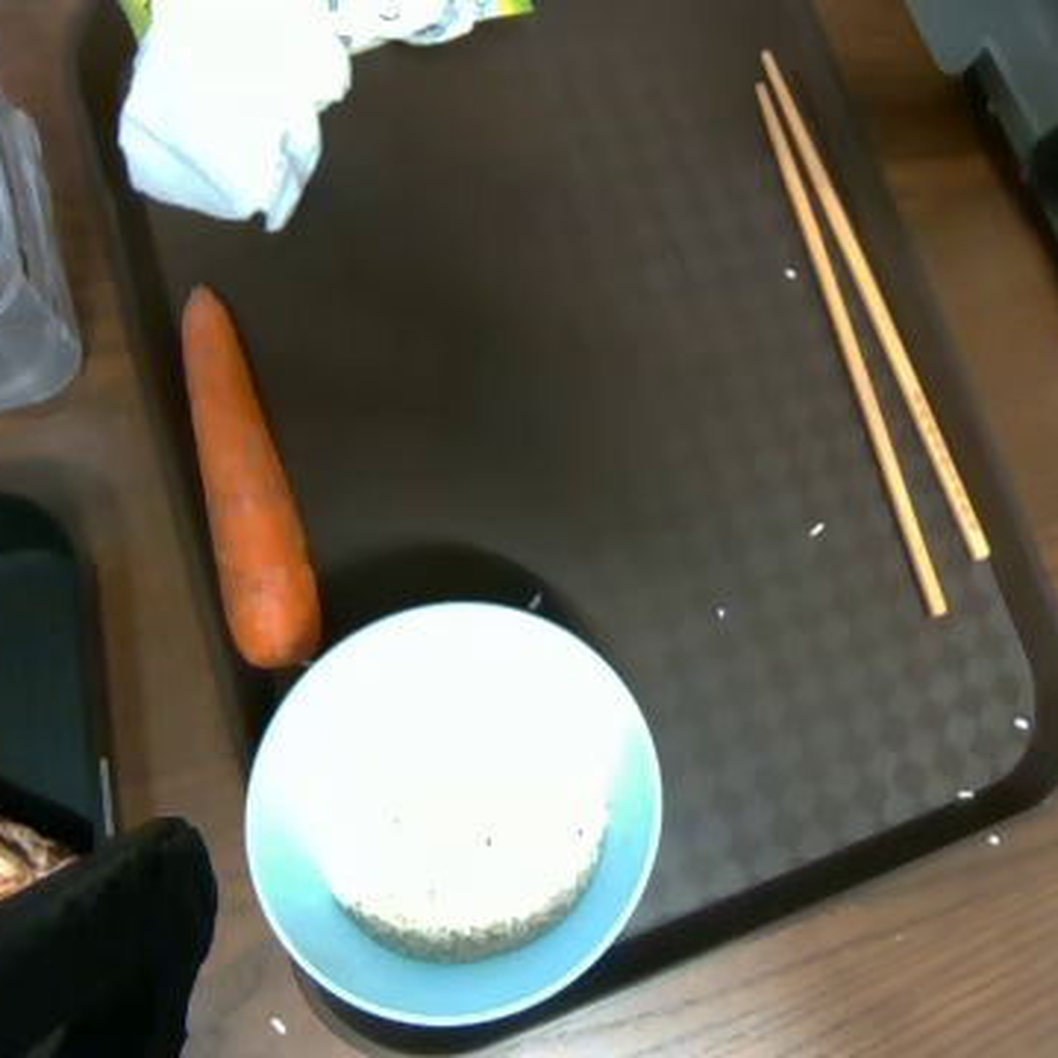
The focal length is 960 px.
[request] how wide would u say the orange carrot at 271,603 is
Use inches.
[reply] About 1.0 in
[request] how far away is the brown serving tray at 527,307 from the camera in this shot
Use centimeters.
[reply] About 37.2 cm
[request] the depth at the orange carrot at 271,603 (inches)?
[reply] About 11.9 in
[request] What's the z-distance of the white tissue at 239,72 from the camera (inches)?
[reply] About 13.5 in
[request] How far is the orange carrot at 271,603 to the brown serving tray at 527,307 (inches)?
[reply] About 5.8 in
